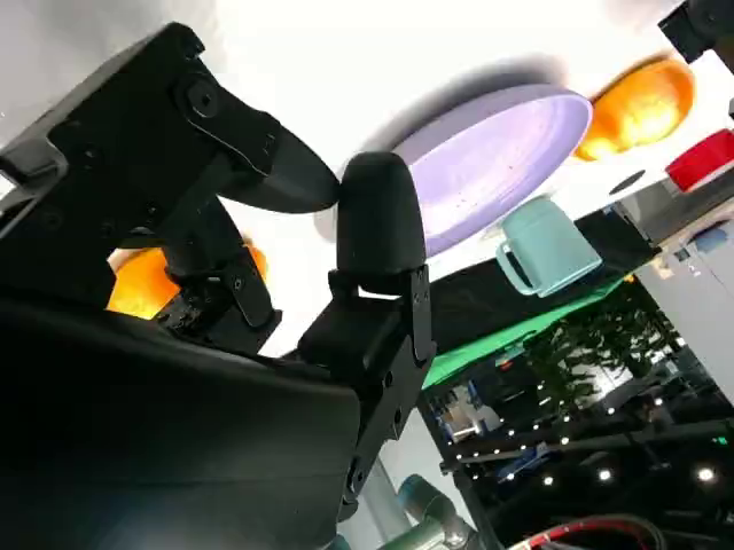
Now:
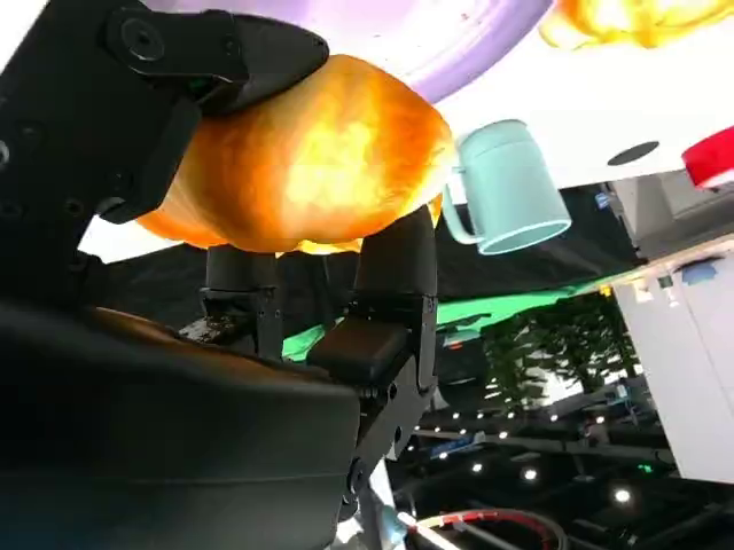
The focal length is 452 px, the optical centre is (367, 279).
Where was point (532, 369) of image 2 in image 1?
[577, 367]
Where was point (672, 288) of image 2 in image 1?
[690, 259]
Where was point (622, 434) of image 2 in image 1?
[686, 411]
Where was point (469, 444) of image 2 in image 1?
[533, 458]
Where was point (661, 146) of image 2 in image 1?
[647, 171]
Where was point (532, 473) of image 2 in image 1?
[606, 473]
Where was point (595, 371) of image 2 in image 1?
[640, 354]
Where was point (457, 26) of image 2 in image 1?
[506, 174]
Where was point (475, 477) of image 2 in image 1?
[549, 491]
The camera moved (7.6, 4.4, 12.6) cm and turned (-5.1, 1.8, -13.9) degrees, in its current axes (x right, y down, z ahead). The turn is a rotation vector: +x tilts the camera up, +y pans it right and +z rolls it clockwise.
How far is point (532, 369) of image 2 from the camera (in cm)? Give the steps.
Match in image 1: (577, 367)
Lens distortion: small
With the camera's turn undone = (577, 367) rotated by (5.1, -1.8, 13.9) degrees = (535, 370)
Parallax in x = 535 - 532 = 3 px, too small to triangulate
Depth ~ 399.5 cm
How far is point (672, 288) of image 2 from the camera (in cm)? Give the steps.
Match in image 1: (690, 259)
Lens distortion: small
With the camera's turn undone = (690, 259) rotated by (5.1, -1.8, 13.9) degrees = (669, 295)
Parallax in y = 295 - 288 = 7 px, too small to triangulate
Depth ~ 229.5 cm
